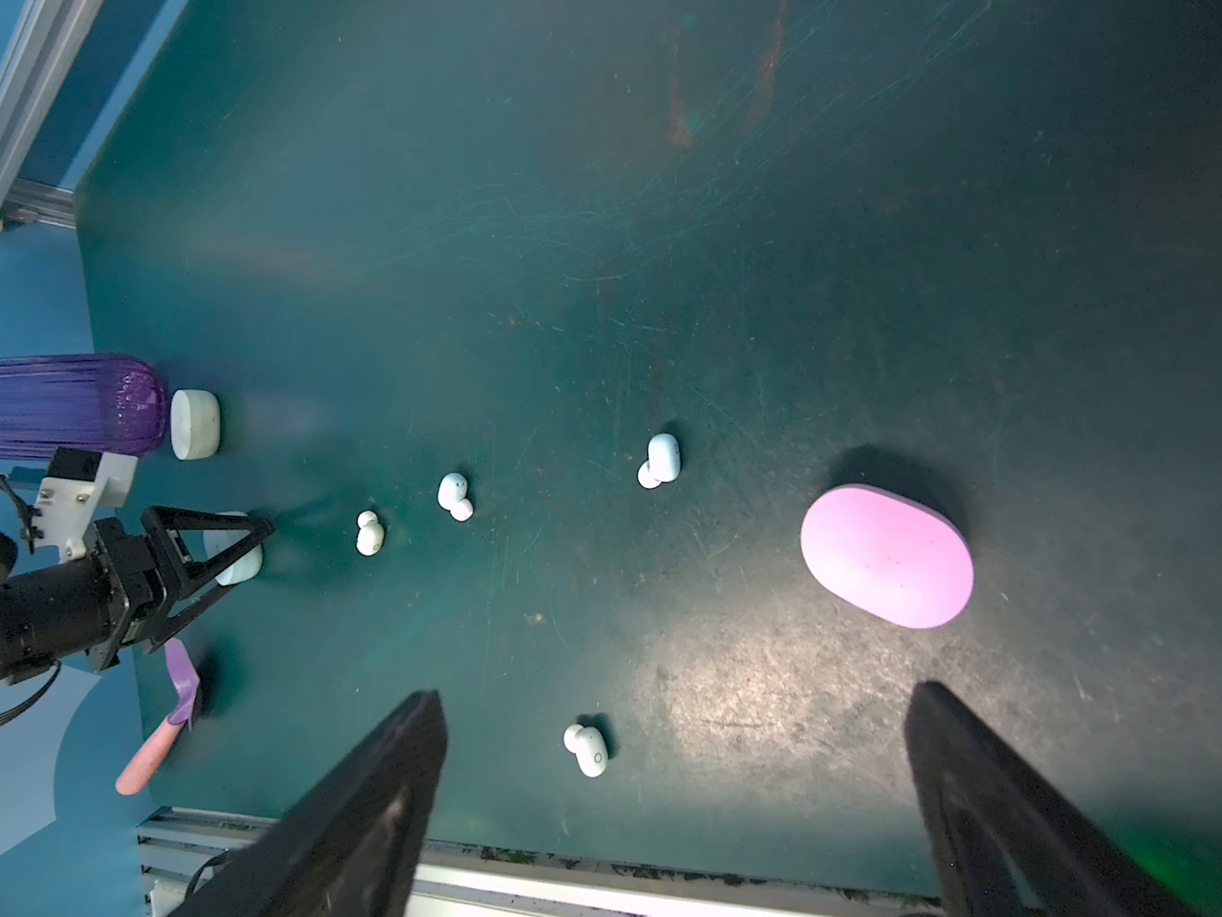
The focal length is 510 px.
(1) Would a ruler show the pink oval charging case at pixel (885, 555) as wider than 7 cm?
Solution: No.
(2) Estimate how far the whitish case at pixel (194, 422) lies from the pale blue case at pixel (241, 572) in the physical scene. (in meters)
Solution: 0.139 m.
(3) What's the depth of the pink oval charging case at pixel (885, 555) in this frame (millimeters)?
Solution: 182 mm.
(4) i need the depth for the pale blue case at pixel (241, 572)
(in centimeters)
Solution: 42.9 cm.
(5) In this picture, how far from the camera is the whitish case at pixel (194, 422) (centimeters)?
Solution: 46.0 cm.
